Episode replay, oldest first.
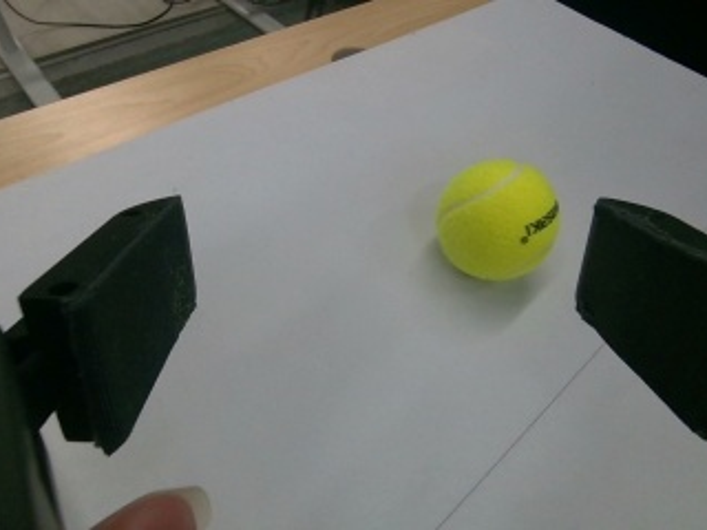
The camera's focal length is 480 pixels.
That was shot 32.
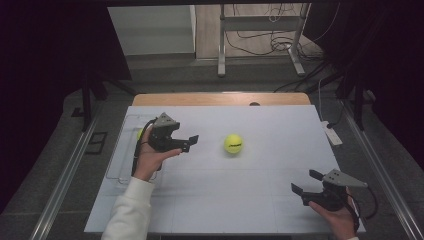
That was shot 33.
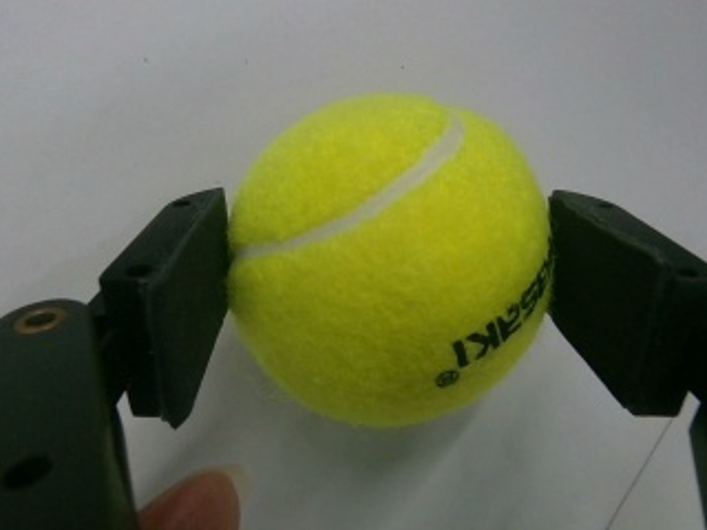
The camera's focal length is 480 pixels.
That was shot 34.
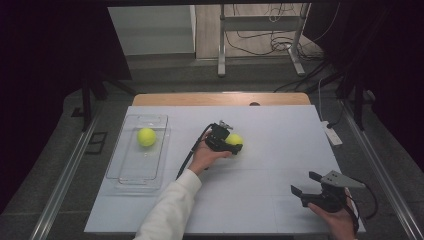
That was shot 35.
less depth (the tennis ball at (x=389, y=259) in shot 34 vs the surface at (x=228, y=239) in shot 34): the tennis ball at (x=389, y=259) in shot 34
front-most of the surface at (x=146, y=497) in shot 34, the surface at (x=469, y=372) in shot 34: the surface at (x=469, y=372) in shot 34
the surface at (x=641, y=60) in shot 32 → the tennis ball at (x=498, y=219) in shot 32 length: 14 inches
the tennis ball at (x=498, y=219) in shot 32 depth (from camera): 9 inches
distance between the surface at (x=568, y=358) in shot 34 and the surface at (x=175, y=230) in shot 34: 4 inches
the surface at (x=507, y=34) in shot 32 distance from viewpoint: 19 inches
